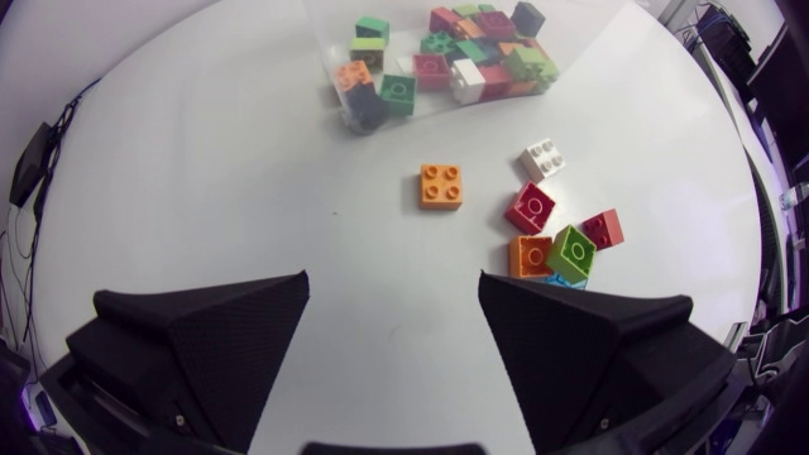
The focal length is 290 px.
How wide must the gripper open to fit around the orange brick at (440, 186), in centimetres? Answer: Roughly 3.2 centimeters
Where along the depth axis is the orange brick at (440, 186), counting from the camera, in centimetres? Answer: Roughly 21.7 centimeters
